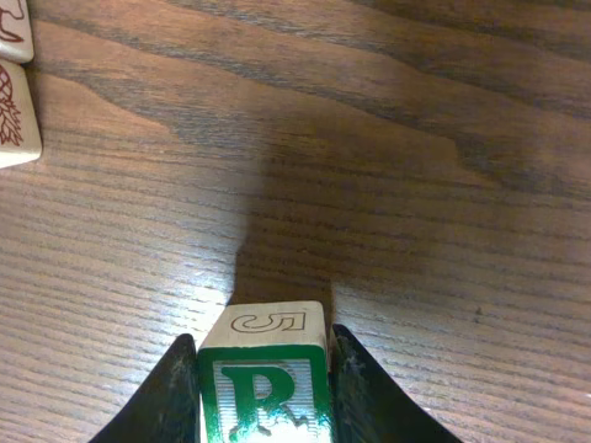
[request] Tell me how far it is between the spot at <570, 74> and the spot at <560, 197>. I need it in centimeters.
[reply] 3.2
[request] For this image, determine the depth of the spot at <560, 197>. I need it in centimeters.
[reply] 11.3
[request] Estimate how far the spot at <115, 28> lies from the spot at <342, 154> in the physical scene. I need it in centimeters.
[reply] 7.7
